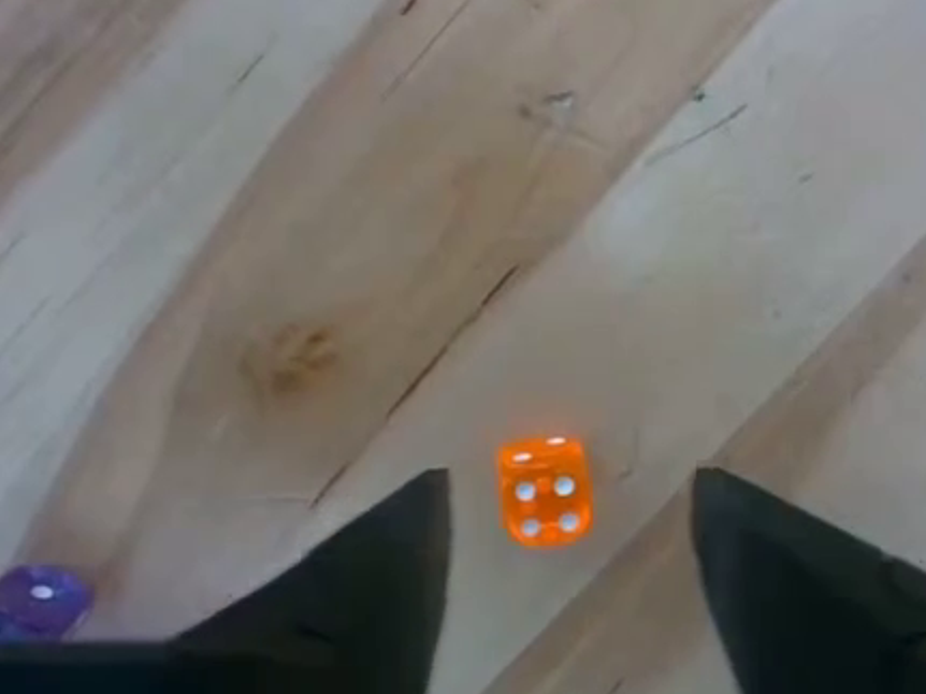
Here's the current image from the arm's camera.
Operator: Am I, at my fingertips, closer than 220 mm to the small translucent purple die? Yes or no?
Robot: yes
